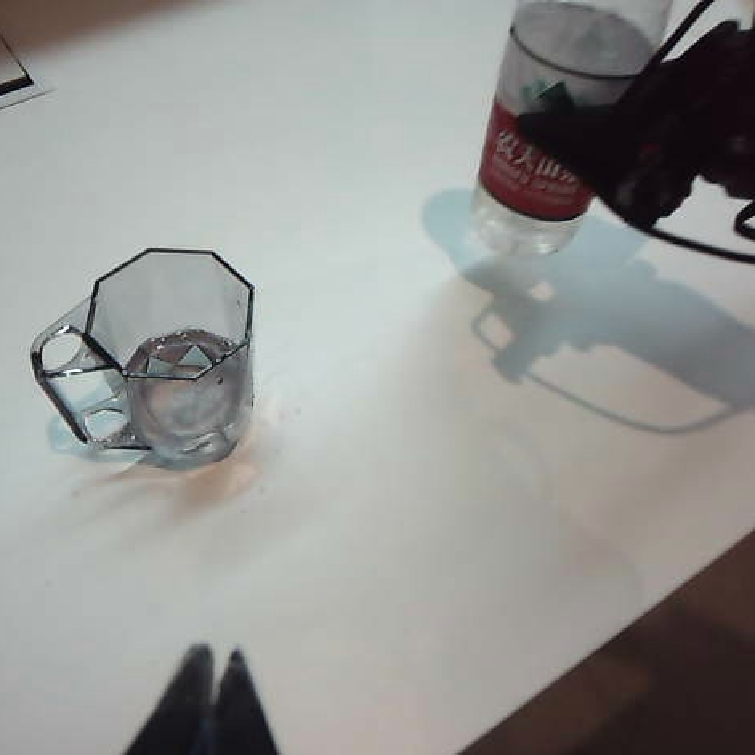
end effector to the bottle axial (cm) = 31.7
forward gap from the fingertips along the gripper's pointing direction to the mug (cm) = 30.2
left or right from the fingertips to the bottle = right
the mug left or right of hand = left
